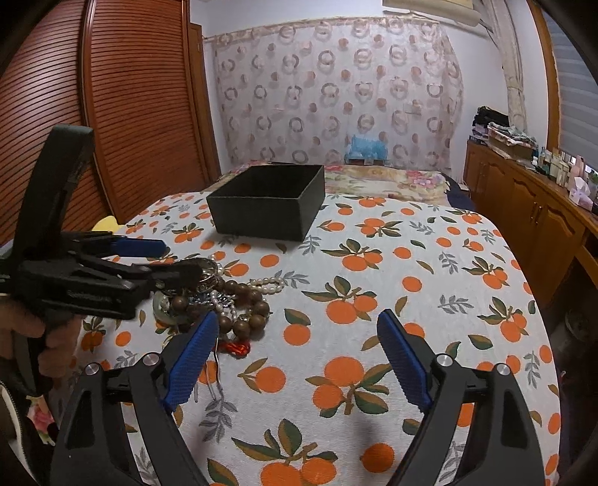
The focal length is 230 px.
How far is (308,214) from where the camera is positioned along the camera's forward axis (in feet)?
0.925

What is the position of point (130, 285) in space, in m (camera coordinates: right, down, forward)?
(-0.086, 0.017, 0.095)

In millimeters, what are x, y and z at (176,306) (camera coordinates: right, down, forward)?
(-98, 44, 164)

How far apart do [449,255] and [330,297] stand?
0.155 m

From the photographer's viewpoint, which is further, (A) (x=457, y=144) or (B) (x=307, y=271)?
(A) (x=457, y=144)

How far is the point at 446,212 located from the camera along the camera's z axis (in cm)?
30.3

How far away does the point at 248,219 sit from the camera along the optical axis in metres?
0.278

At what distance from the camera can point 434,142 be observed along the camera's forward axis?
161.9 centimetres

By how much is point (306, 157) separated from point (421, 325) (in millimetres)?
2155

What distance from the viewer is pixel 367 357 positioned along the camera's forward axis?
5.99 inches

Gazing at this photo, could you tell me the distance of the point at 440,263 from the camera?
0.221 meters

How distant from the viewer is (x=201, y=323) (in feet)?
0.314

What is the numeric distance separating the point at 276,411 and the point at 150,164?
1.184 meters

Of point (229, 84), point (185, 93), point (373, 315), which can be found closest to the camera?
point (373, 315)

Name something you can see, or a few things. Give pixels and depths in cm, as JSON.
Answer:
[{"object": "floral quilt", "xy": [378, 176], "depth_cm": 124.6}, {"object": "sheer curtain", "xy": [336, 90], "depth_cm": 164.1}, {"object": "bed", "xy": [430, 284], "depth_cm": 20.0}]

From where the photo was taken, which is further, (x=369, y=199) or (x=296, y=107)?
(x=296, y=107)

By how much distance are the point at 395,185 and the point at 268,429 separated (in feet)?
4.135

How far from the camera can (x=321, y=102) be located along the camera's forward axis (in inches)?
68.54
